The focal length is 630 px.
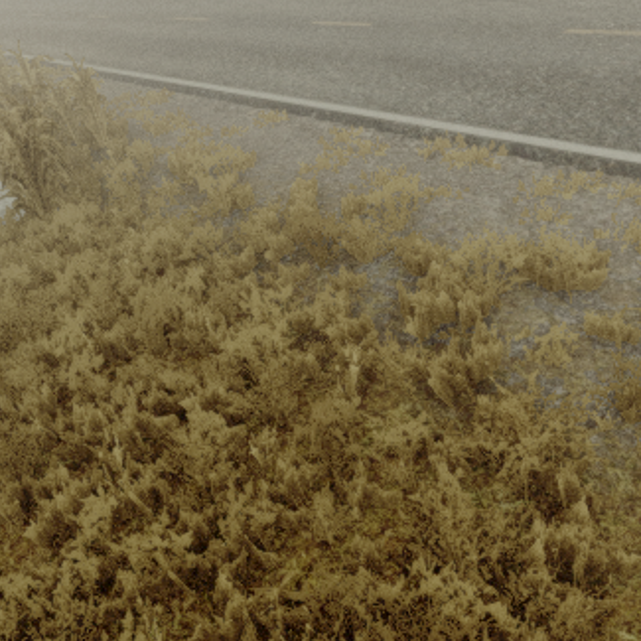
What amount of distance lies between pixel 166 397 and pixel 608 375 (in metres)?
3.51

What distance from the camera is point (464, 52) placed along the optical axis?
35.9 ft

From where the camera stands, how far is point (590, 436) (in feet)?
16.0

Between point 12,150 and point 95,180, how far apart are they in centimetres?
143

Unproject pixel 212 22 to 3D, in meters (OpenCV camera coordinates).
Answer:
(-2.98, -8.15, 16.48)

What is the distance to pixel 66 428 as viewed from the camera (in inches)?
217

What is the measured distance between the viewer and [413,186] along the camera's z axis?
683cm

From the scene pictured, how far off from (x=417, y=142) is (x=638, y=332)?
454 centimetres

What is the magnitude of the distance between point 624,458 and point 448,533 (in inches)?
61.4

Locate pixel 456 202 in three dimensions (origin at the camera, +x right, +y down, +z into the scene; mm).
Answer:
(1498, -1383, 7566)

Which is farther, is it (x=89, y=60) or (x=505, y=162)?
(x=89, y=60)

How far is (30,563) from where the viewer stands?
434cm

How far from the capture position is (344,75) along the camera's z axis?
1116cm

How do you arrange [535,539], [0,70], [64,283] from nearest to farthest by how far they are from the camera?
1. [535,539]
2. [64,283]
3. [0,70]

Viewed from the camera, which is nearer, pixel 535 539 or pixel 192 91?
pixel 535 539

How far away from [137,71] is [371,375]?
11621mm

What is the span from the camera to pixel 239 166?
9.12m

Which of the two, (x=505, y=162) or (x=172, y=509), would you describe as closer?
(x=172, y=509)

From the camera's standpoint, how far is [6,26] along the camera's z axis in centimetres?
2336

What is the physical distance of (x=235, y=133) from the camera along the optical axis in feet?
34.1

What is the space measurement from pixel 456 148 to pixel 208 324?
424cm

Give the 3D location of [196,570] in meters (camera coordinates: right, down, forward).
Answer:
(-0.87, 1.69, 4.33)

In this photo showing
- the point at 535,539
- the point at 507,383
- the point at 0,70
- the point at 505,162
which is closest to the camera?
the point at 535,539
